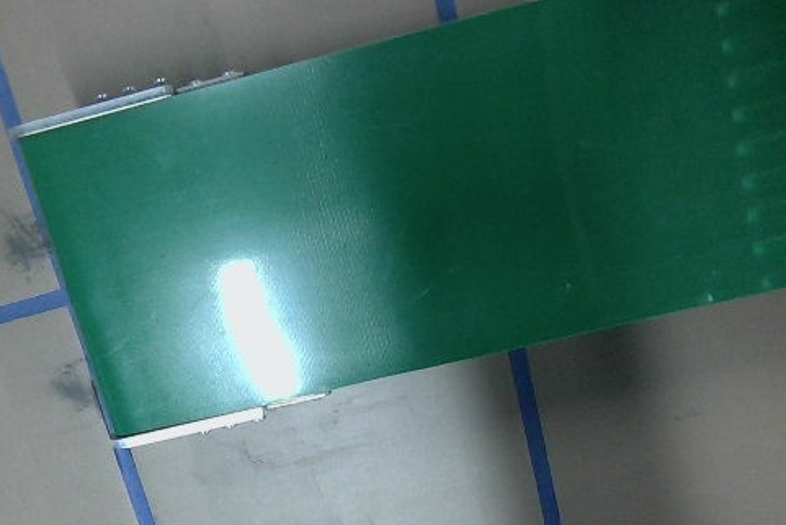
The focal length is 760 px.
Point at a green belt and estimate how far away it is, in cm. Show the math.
Location: (639, 146)
Edges: (443, 26), (519, 344)
Size in the image = √((519 - 443)² + (344 - 26)²) = 327 px
Actual size ≈ 14.8 cm
Depth = focal length · actual size / size in the image = 760 · 14.8 / 327 = 34.4 cm
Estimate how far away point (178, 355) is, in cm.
36.9
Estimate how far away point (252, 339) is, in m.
0.37
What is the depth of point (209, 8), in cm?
39.8
